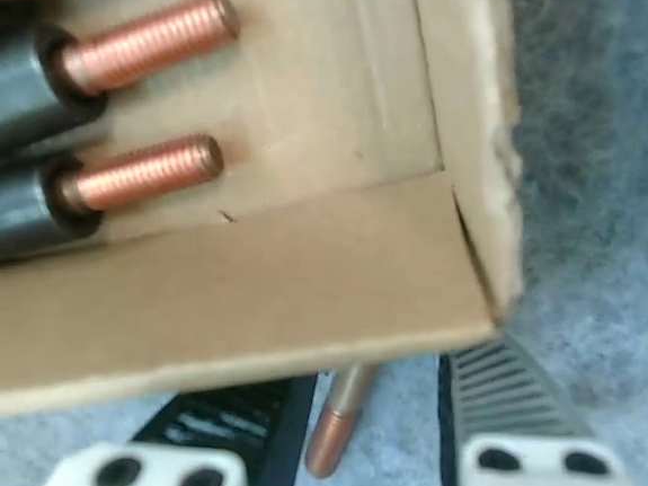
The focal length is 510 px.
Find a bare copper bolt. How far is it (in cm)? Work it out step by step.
Location: (331, 426)
Edges: (322, 410), (355, 424)
Size in the image = sqrt((355 - 322)^2 + (424 - 410)^2) = 36 px
True size ≈ 1.0 cm
Distance = focal length * true size / size in the image = 510 * 1.0 / 36 = 14.2 cm
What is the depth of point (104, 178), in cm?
11.8
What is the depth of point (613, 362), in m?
0.137
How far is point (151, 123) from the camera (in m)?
0.123
